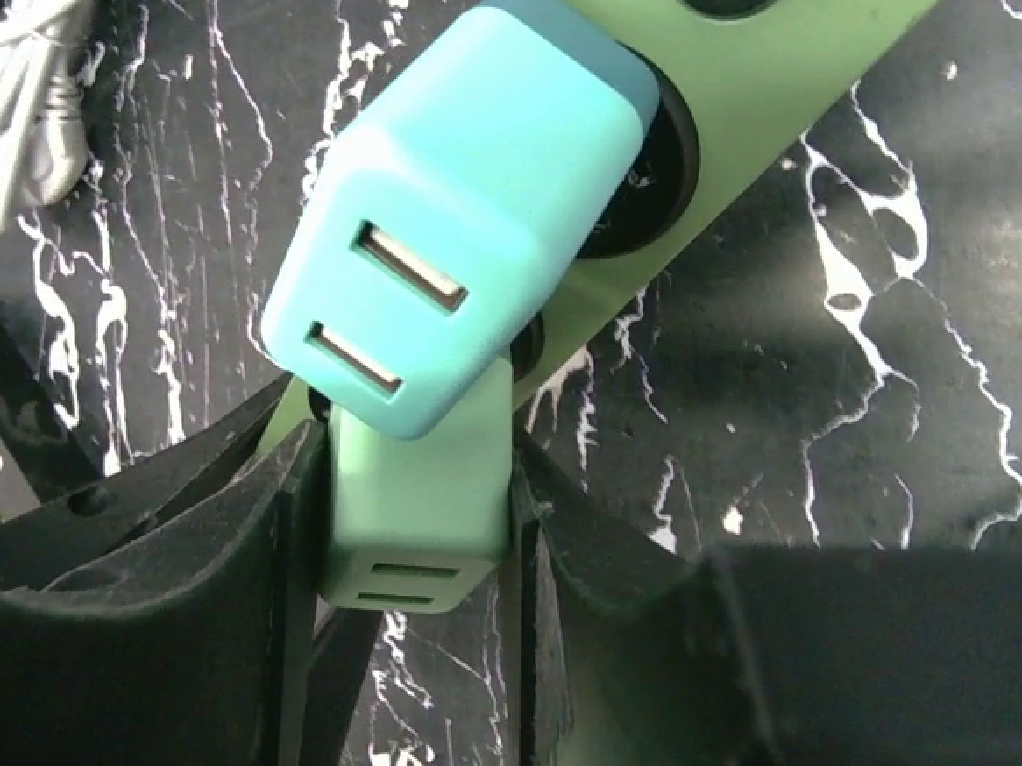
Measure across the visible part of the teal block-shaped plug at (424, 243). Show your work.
Real span ~ 5.9 cm
Endpoints: (321, 392), (583, 17)
Apparent span = sqrt((583 - 321)**2 + (392 - 17)**2) = 457 px
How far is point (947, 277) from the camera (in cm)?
17.9
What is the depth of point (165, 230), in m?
0.311
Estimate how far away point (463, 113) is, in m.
0.084
